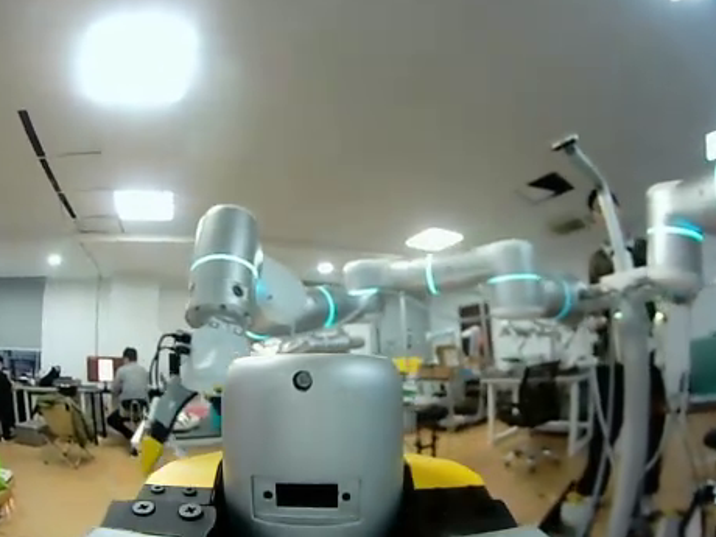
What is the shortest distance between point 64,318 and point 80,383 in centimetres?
107.9

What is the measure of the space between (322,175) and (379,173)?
0.493m

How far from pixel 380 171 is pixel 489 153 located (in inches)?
38.28

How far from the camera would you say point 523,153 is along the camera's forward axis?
8.166 feet

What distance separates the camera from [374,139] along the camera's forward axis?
2389 millimetres

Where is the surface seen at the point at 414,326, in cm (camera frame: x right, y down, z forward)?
(91.6, 90.2, 516.8)

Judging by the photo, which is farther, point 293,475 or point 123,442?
point 123,442

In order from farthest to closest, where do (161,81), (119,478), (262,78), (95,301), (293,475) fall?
(95,301) > (119,478) > (262,78) > (161,81) > (293,475)

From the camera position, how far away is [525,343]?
132.62 inches

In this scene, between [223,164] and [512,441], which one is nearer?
[223,164]

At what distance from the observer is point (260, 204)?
321.0cm

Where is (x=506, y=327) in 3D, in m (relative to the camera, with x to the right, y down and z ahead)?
(1.722, 0.624, 3.483)

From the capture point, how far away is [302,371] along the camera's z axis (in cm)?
7.3

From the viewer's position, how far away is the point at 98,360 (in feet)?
10.861

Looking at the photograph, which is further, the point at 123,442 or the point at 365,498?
the point at 123,442

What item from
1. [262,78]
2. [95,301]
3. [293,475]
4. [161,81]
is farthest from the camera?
[95,301]

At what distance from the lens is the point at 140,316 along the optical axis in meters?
3.942

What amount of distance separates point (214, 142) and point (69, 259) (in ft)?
10.125

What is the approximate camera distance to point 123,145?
1.877m

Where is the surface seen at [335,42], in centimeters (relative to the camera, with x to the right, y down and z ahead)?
(-8.0, -124.3, 149.2)

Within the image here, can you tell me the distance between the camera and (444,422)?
3935 millimetres

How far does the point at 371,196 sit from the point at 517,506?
294.4cm

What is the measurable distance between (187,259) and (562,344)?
15.040 feet
